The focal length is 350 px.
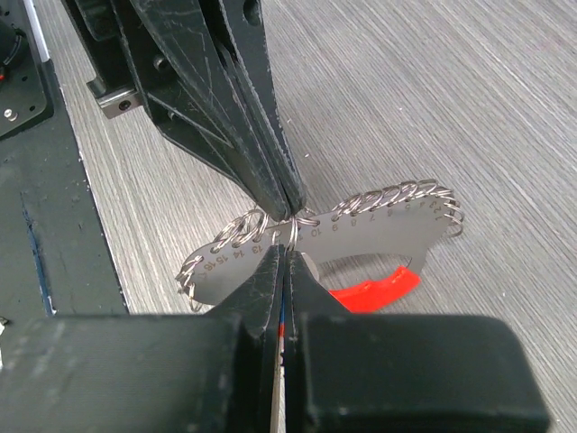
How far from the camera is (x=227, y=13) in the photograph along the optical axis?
4.76 inches

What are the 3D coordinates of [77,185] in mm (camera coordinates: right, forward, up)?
(-181, 299, 26)

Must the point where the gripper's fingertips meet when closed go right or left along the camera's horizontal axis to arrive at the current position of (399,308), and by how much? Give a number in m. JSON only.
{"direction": "right", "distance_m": 0.072}

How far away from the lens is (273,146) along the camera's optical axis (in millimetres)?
142

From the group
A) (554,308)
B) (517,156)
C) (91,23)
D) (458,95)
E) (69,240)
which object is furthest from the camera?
(69,240)

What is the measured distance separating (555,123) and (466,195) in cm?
7.9

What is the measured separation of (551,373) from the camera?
0.197 m

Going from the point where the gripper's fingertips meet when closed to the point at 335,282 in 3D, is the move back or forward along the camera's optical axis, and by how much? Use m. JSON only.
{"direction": "forward", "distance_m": 0.085}

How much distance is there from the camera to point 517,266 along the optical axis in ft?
0.709

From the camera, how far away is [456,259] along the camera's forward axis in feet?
0.735

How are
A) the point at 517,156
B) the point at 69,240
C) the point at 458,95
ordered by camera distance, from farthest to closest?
the point at 69,240 → the point at 458,95 → the point at 517,156

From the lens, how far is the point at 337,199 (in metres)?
0.251

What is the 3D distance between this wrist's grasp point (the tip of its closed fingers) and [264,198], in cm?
2.7

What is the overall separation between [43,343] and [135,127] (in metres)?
0.308

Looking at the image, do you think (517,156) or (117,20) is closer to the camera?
(117,20)

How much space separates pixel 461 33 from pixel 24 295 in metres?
0.398

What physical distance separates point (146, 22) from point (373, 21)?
23.6cm

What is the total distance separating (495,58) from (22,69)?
0.424 m

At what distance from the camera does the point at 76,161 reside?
12.11 inches

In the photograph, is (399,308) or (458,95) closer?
(399,308)

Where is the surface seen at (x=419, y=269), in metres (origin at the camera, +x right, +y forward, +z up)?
(0.080, 0.218, -0.033)

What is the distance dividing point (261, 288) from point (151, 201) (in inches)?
8.28

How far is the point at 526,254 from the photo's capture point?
21.7cm

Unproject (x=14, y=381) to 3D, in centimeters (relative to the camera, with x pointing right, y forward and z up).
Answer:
(-2.4, 3.1, -1.5)

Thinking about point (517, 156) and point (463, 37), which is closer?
point (517, 156)

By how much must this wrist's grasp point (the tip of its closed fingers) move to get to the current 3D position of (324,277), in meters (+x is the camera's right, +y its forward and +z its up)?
(0.026, 0.088, -0.023)

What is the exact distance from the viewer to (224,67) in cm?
12.8
